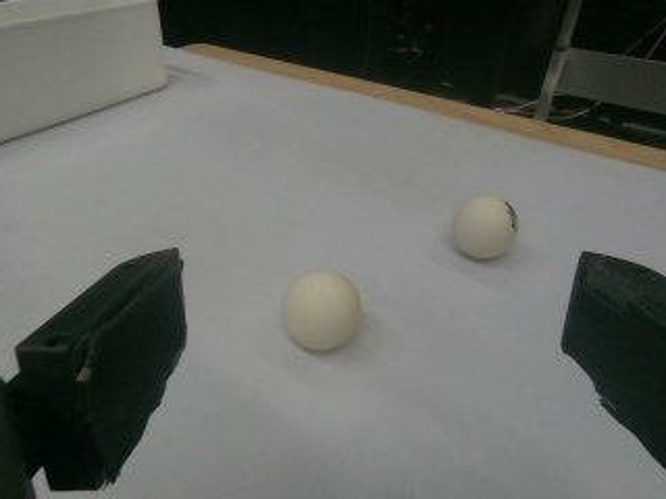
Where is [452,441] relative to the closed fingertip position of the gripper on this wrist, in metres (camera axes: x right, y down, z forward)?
(0.044, 0.077, 0.084)

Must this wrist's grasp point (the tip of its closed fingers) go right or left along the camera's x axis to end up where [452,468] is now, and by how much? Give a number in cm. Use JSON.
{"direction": "right", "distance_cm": 4.2}

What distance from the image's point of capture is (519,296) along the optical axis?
0.873 feet

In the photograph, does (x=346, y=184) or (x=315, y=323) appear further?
(x=346, y=184)

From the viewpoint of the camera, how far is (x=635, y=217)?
0.33 meters

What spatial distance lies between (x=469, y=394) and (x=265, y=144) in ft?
0.95

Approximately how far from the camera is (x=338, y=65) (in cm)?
165.5

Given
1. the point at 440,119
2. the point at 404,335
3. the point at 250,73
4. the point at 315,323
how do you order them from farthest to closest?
1. the point at 250,73
2. the point at 440,119
3. the point at 404,335
4. the point at 315,323

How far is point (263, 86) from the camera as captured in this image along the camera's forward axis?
1.750ft

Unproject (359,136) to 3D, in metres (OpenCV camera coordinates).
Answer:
(0.025, -0.109, 0.434)

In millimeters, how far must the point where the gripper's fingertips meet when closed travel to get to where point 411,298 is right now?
158

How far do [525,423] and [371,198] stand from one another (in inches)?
7.62

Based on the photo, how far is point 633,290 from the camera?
7.4 cm

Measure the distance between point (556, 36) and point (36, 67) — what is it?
1.74 meters

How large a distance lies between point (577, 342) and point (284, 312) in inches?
6.19

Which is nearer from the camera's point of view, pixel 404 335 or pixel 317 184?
pixel 404 335

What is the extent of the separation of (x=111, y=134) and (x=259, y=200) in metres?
0.19

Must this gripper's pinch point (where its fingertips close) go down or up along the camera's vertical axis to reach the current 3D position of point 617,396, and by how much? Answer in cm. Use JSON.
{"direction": "down", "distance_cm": 1.9}

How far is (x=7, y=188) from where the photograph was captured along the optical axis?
0.35 m

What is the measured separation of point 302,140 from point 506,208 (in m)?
0.22

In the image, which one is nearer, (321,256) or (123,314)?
(123,314)

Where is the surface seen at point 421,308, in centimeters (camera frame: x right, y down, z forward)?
(5.0, 3.4, 25.8)

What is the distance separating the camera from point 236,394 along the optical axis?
213mm

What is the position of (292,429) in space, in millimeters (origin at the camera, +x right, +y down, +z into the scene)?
(-18, 80, 199)

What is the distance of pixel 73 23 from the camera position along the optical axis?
411 mm

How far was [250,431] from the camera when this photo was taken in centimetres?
19.9

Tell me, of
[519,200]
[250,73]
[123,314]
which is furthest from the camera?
[250,73]
